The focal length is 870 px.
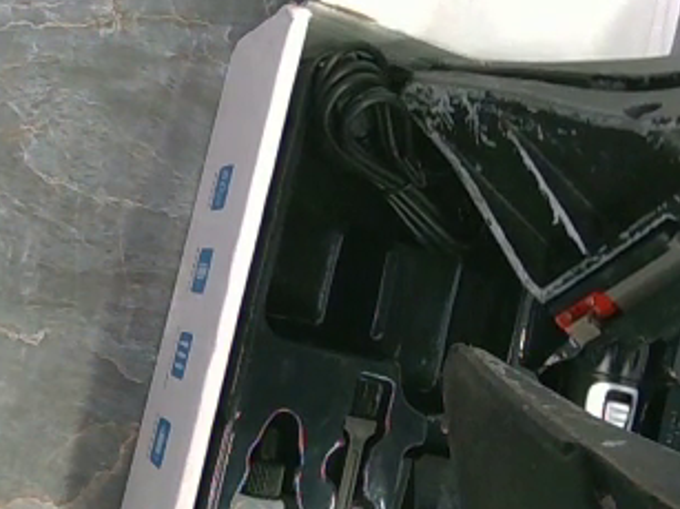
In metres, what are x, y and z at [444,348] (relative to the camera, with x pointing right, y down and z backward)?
(0.038, 0.035, -0.334)

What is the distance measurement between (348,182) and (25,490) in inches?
6.36

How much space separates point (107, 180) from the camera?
306 mm

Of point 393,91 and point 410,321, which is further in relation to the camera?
point 410,321

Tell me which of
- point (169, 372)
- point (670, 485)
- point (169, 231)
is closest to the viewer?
point (670, 485)

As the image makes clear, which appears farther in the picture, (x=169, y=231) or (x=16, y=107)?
(x=169, y=231)

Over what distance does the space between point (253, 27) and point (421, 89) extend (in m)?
0.085

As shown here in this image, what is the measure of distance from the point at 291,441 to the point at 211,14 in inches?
6.27

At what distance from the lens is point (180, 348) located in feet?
0.946

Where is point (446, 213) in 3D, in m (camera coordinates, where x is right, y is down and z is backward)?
(0.038, -0.015, -0.328)

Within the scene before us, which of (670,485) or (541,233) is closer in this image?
(670,485)

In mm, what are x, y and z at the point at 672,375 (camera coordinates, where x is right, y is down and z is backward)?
(130, 48, -365)

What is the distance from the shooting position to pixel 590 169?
0.252 m

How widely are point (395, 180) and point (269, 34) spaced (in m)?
0.070

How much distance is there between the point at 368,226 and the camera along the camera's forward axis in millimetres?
337

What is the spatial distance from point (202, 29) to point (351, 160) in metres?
0.078

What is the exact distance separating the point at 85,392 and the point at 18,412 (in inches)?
0.96

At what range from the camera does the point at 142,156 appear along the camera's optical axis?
0.312 meters

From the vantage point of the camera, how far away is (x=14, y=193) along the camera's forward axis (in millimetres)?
290

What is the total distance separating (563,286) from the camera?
264mm

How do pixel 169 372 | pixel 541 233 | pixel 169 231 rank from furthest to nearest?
pixel 169 231, pixel 169 372, pixel 541 233

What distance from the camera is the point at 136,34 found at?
310 mm

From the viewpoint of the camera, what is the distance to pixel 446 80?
0.277m
